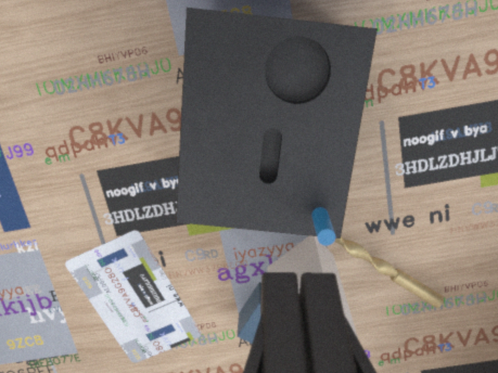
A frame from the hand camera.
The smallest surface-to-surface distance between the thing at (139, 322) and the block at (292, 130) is 5 cm.
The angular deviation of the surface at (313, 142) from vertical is 90 deg.
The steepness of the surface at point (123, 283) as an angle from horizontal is 0 deg.
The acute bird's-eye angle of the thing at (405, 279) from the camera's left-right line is 33 deg.
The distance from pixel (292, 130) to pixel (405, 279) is 15 cm.
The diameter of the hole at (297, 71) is 3 cm.
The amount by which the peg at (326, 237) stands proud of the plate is 2 cm.
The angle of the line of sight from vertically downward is 19 deg.
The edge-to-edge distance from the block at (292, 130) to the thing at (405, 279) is 3 cm.
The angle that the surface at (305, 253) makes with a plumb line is 0 deg.
